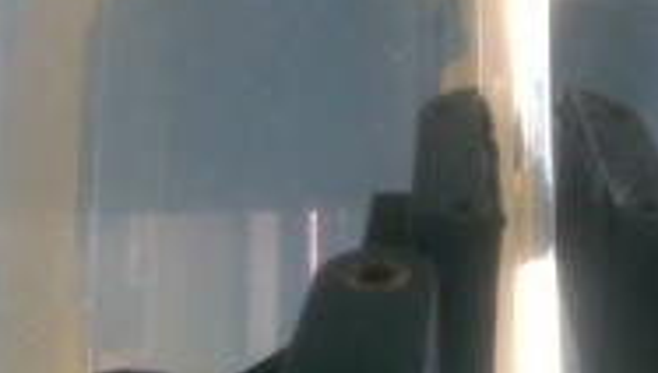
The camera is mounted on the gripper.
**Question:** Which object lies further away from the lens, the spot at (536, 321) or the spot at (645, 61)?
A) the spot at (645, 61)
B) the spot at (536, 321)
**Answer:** A

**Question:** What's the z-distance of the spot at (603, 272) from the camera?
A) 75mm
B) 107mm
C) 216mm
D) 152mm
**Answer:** A

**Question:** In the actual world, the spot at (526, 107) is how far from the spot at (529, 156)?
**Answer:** 6mm

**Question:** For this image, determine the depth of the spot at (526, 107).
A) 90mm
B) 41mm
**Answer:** A

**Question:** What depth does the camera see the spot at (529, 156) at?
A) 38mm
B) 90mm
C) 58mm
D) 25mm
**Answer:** B

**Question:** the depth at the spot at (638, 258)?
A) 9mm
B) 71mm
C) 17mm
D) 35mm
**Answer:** B

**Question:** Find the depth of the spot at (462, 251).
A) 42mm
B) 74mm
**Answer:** B

